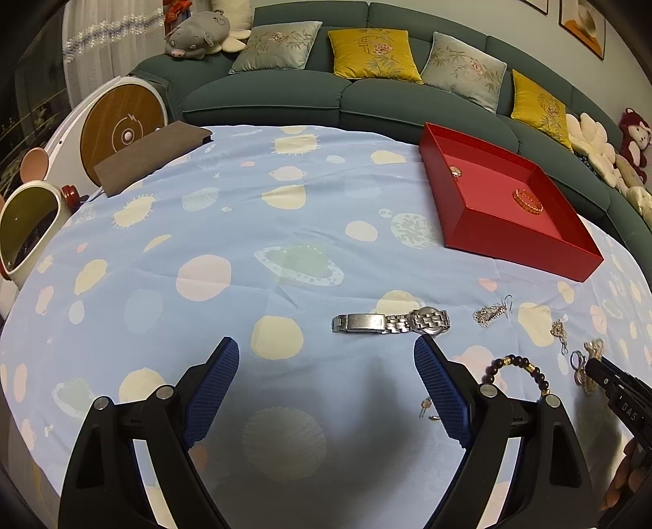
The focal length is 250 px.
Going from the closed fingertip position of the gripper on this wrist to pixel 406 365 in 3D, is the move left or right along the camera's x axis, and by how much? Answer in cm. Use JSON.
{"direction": "right", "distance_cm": 5.2}

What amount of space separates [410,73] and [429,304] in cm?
121.4

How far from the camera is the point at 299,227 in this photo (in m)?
0.225

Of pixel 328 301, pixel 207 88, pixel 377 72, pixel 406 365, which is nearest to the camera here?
pixel 406 365

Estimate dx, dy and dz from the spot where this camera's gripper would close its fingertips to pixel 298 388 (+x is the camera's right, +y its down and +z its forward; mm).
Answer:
(-17, 34, 10)

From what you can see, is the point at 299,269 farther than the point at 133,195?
No

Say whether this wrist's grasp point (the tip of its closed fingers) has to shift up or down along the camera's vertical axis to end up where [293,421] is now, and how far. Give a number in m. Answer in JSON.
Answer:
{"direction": "down", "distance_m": 0.050}

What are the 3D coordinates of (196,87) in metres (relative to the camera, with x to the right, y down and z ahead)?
(-0.604, -0.862, 0.810)

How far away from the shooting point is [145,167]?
28.6cm

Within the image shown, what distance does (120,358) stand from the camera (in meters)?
0.134

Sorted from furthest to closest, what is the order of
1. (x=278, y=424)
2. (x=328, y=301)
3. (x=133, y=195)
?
(x=133, y=195) → (x=328, y=301) → (x=278, y=424)

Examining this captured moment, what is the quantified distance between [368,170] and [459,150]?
19.3 centimetres

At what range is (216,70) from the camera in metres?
0.875

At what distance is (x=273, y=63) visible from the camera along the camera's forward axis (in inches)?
35.05

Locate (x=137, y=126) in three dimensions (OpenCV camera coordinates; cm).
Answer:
(-75.7, -58.5, 65.9)

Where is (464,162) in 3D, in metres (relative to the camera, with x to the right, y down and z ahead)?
(0.231, -0.188, 0.352)

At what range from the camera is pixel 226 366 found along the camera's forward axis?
98 millimetres

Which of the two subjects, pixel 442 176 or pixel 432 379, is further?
pixel 442 176

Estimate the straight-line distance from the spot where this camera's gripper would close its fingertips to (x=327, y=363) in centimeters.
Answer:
3.0

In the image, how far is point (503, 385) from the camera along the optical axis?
0.140m

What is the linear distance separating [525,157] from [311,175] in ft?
3.077

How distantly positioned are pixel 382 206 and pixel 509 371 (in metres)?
0.200

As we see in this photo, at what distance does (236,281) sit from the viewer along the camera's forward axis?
18.5cm

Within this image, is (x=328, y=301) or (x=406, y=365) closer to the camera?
(x=406, y=365)

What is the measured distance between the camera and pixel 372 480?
0.347 ft

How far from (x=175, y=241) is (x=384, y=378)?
21.2cm

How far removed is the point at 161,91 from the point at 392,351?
1266mm
